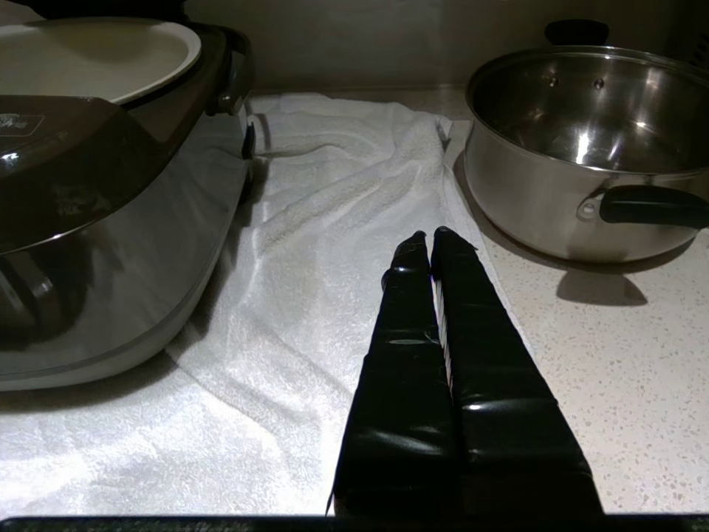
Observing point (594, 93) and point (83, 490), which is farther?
point (594, 93)

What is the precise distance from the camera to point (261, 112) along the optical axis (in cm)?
64.9

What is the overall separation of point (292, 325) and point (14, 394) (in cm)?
20.6

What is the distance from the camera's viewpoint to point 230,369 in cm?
36.7

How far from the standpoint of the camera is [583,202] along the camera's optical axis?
35.2cm

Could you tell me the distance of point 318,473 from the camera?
0.30 metres

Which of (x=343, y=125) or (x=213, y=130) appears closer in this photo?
(x=213, y=130)

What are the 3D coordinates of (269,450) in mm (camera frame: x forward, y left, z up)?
(320, 55, -121)

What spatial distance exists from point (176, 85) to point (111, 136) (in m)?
0.11

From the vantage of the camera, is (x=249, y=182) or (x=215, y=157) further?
(x=249, y=182)

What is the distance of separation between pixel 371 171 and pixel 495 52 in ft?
0.75

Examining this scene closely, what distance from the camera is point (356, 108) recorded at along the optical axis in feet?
2.04

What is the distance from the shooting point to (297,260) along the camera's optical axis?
44.8 centimetres

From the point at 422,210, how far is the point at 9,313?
33.2 centimetres

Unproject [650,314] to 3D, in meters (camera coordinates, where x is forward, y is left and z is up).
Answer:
(0.375, -0.246, -0.040)

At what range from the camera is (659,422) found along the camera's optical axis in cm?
31.2

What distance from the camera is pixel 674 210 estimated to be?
11.32 inches
